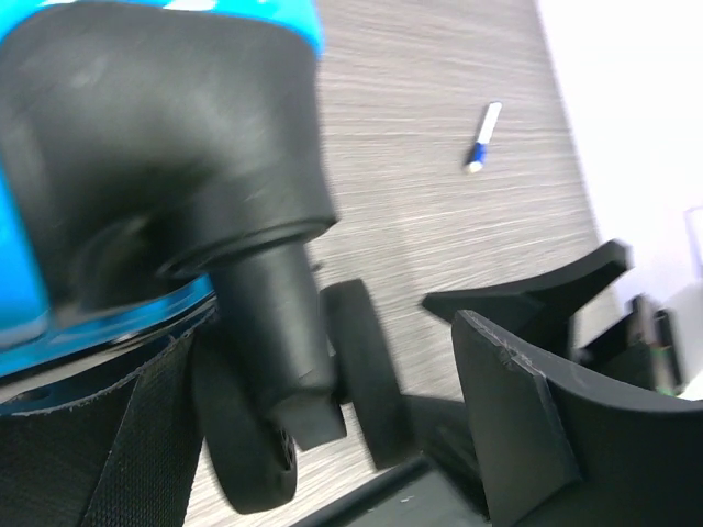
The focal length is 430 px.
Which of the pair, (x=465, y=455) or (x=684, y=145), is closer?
(x=465, y=455)

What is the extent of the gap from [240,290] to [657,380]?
171 millimetres

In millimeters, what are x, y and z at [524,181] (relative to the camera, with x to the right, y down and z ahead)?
(211, -103, 527)

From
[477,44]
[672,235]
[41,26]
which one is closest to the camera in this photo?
[41,26]

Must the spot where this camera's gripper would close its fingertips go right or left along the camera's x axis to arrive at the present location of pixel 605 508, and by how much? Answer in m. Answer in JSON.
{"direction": "right", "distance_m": 0.045}

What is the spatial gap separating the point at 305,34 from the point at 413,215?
0.323 meters

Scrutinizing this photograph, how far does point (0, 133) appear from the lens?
0.060m

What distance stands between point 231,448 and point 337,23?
40.2 cm

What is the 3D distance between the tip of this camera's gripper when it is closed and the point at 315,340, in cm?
5.5

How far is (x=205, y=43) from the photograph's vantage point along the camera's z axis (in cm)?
7.6

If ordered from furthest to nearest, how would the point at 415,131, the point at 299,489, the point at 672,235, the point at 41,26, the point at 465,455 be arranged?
the point at 672,235 → the point at 415,131 → the point at 299,489 → the point at 465,455 → the point at 41,26

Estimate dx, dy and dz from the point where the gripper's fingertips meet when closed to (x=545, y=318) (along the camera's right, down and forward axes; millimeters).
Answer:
(118, 13, 106)

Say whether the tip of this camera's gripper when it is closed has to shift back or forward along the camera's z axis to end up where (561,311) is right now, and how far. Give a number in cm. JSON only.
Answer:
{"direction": "forward", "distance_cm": 9.9}

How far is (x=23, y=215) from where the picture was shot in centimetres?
6.4

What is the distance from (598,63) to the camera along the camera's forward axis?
61.7cm

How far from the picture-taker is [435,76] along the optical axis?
0.467 meters

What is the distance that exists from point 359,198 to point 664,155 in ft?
1.533

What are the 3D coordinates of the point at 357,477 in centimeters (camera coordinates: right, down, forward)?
(0.4, 16.2, 32.8)

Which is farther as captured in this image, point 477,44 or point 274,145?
point 477,44

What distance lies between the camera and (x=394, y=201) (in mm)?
400

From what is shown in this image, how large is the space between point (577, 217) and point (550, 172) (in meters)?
0.075

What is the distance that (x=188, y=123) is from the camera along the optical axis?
0.244 feet

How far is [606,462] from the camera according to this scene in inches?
2.57

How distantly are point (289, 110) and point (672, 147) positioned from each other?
66.0 centimetres

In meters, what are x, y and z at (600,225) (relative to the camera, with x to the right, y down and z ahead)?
(0.357, -0.058, 0.617)

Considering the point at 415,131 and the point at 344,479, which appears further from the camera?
the point at 415,131

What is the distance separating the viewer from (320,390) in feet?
0.312
